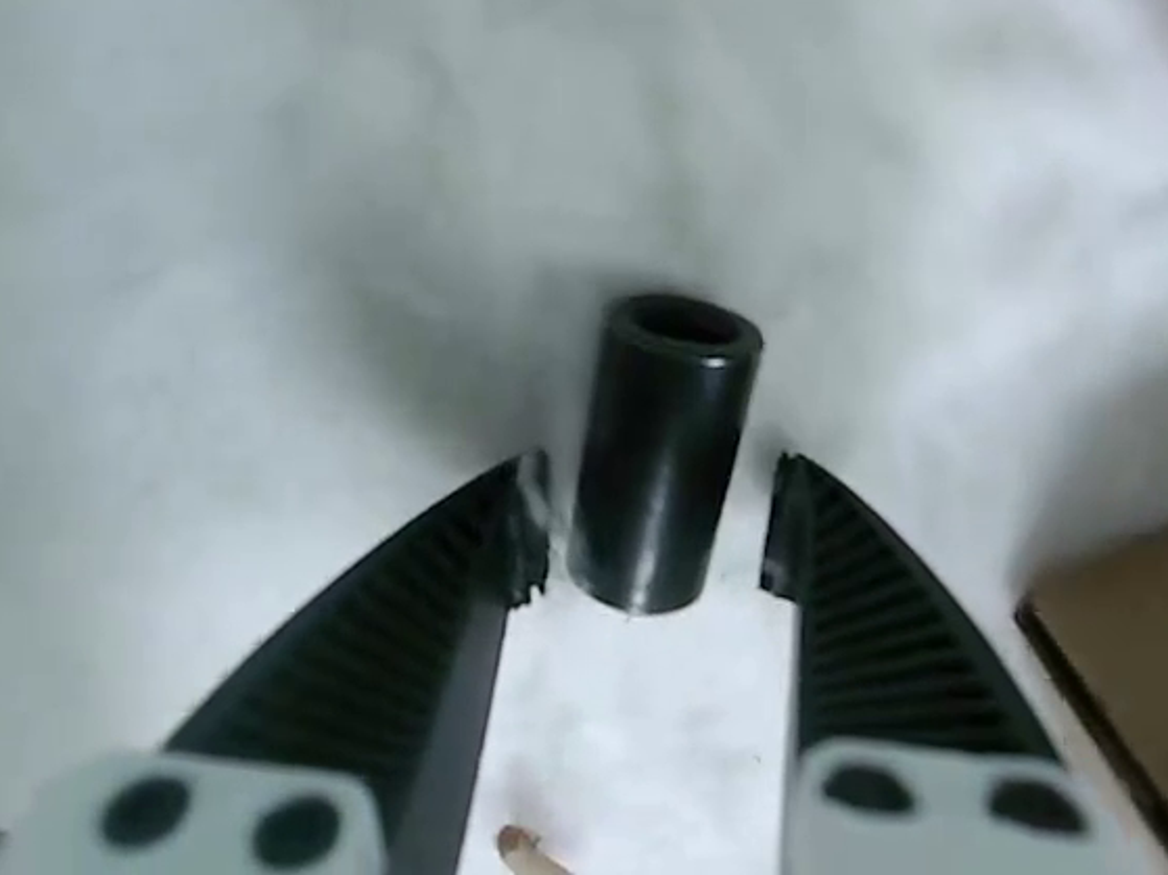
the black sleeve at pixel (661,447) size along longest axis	4 centimeters
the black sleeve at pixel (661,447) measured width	2 centimeters
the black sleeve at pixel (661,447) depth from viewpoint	12 centimeters
